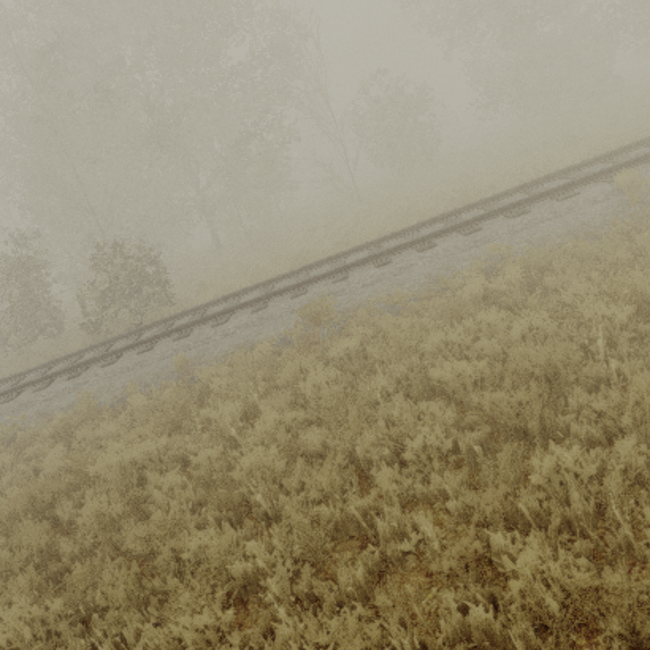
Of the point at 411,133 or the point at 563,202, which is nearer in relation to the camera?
the point at 563,202

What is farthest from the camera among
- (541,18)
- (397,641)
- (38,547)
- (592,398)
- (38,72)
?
(541,18)

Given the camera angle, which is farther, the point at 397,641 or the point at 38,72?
the point at 38,72

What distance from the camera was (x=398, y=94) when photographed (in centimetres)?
2637

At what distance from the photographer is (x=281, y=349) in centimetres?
992

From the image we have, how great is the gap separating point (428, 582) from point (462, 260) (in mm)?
6830

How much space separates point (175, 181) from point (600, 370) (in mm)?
26858

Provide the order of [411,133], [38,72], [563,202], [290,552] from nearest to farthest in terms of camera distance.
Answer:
[290,552] → [563,202] → [38,72] → [411,133]

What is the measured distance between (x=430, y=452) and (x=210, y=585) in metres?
2.45

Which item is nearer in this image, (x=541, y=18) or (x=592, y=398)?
(x=592, y=398)

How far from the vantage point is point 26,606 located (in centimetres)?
504

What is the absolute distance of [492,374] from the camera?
6072mm

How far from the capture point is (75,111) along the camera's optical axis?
19.3m

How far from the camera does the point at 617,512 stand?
13.0 ft

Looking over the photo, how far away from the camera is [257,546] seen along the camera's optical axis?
200 inches

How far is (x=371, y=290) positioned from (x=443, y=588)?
6642mm

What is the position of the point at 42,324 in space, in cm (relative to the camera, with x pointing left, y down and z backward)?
(1066, -5, -1811)

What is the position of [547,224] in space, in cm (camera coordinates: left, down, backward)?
(-428, -201, -1024)

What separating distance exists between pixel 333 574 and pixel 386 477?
38.1 inches

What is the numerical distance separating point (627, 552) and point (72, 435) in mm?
9216

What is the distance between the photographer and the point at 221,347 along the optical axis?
1057cm

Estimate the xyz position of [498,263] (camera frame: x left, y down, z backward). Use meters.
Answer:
(-2.92, -1.09, -8.98)

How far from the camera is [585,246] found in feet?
27.7
